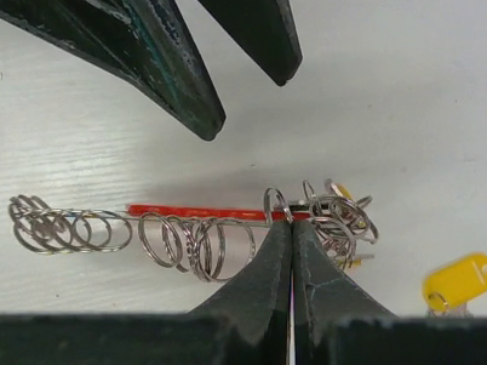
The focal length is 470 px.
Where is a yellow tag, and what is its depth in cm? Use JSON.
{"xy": [464, 279], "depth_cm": 27.3}
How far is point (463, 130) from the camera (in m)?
0.297
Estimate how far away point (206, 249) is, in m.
0.257
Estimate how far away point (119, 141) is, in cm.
26.6
